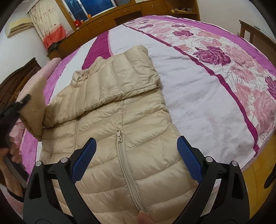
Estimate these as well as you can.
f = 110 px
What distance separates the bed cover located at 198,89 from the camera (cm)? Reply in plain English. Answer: From the viewpoint of this photo, the bed cover located at 198,89 is 18.4 cm away.
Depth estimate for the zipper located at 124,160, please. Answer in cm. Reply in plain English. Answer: Relative to the camera, the zipper located at 124,160 sits at a depth of 14.1 cm.
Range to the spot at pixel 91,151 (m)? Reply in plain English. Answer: The distance between the lens and the spot at pixel 91,151 is 0.097 m.
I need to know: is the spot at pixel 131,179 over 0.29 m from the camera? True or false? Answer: false
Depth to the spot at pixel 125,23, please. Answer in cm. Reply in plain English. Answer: Relative to the camera, the spot at pixel 125,23 sits at a depth of 104.2 cm.
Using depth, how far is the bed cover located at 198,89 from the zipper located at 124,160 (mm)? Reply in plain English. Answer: The segment joining the bed cover located at 198,89 and the zipper located at 124,160 has a length of 189 mm.
